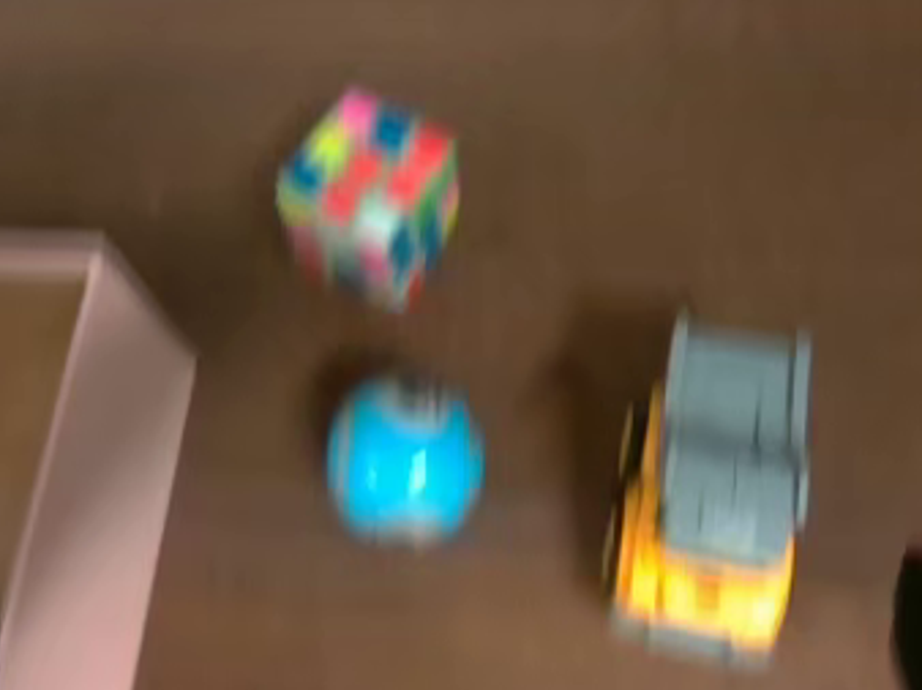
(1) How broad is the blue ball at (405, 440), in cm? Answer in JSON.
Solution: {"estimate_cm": 5.4}
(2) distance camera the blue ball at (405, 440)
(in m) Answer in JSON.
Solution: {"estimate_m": 0.310}
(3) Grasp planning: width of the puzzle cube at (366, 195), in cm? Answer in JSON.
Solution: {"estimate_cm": 7.5}
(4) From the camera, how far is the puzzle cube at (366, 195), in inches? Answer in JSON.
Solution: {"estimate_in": 14.0}
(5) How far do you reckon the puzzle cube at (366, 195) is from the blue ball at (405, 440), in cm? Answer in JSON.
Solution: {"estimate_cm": 10.2}
